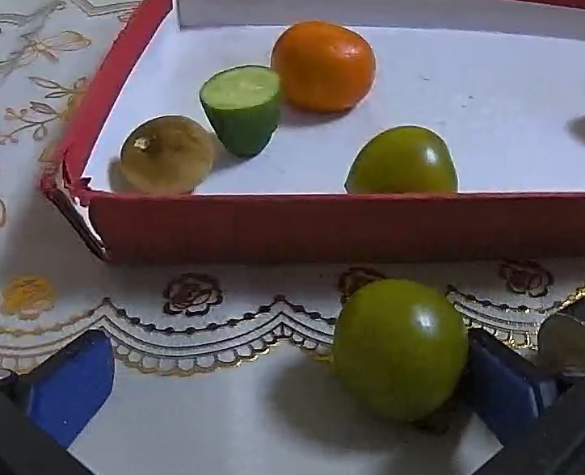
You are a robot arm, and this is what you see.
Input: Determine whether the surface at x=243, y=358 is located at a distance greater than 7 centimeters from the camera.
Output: Yep.
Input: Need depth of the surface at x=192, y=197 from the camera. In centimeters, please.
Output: 16.1 centimeters.
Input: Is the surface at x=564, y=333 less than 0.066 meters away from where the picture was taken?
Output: Nope.
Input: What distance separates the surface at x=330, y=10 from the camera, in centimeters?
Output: 31.6 centimeters.
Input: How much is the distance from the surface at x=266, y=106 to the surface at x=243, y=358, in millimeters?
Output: 91 millimeters.
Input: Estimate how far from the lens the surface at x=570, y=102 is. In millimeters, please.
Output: 268 millimeters.
